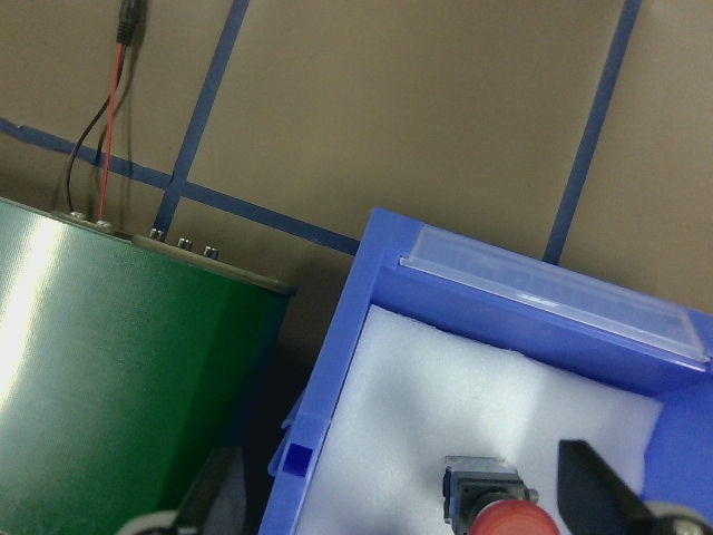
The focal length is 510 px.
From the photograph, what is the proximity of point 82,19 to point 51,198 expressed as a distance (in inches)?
4.61

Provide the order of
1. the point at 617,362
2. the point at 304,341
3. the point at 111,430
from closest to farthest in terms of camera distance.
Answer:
the point at 111,430
the point at 617,362
the point at 304,341

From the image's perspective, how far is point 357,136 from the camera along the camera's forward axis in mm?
320

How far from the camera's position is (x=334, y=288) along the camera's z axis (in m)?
0.315

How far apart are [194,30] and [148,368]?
21.3cm

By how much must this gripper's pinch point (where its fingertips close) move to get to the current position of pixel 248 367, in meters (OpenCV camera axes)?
(-0.066, -0.010, 0.089)

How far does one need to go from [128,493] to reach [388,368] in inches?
5.55

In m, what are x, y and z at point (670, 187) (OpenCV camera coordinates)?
(0.188, -0.047, 0.315)

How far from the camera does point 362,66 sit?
32.2 cm

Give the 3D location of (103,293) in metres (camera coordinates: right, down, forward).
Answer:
(-0.126, 0.014, 0.249)

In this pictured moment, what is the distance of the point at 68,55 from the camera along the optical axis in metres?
0.327

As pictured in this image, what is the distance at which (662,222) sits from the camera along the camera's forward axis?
12.39 inches

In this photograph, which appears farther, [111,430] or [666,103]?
[666,103]

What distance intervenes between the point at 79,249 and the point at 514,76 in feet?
0.872

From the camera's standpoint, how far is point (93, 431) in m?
0.246

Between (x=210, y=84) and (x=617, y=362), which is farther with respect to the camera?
(x=210, y=84)

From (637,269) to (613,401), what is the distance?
0.279 ft

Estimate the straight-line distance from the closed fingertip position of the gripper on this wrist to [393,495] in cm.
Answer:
13.8

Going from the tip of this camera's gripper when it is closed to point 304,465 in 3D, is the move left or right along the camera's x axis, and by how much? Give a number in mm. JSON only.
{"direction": "left", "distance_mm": 31}

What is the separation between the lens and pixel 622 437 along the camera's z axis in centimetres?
28.0

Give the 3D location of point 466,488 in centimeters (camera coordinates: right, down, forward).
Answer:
(4.9, 10.7, 24.5)

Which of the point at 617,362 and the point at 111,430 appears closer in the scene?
the point at 111,430

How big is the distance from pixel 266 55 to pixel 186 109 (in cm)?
6.1

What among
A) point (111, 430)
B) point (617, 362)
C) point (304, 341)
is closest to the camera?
point (111, 430)

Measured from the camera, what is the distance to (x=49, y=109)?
32.5 centimetres

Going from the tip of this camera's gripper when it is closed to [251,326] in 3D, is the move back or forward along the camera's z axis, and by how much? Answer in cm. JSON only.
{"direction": "forward", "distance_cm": 8.9}

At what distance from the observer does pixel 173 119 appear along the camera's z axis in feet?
1.060
